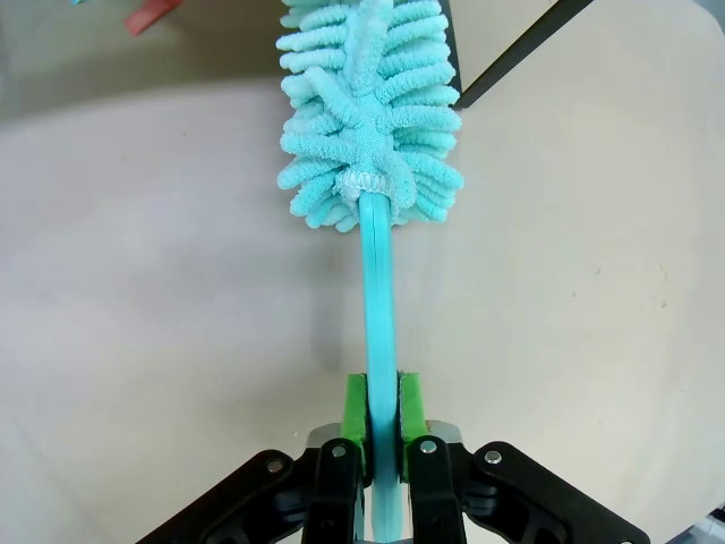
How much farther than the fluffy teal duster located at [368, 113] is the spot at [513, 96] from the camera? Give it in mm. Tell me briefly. Just about 115 mm.
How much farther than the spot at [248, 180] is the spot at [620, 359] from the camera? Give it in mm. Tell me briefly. Just about 47 mm.
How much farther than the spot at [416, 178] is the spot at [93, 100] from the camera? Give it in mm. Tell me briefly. Just about 53 mm.
